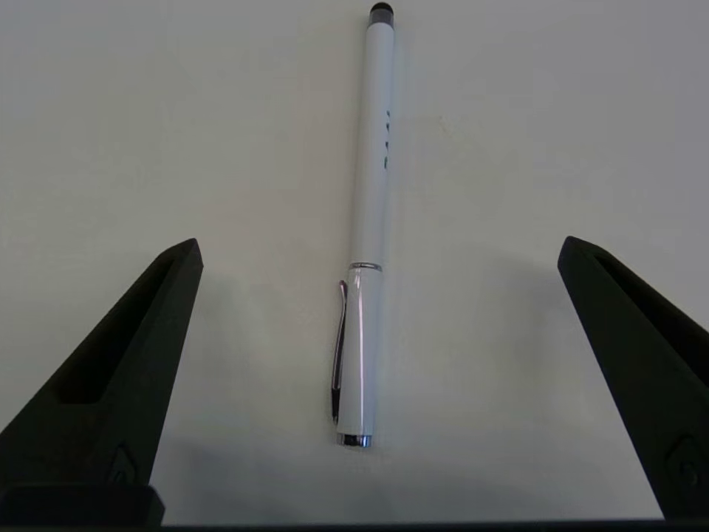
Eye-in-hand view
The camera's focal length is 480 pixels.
[request] Depth reading at the point at (644, 386)?
[reply] 8.7 cm.
[request] Is the point at (658, 65) or the point at (310, 355) the nearer one?
[reply] The point at (310, 355).
[request] Find the depth of the point at (293, 424).
[reply] 13.0 cm.
[request] Depth of the point at (408, 148) from the viewer?
[reply] 15.5 cm.
[request] Is the point at (379, 47) nearer than 9.4 cm to the camera or not?
[reply] Nope.
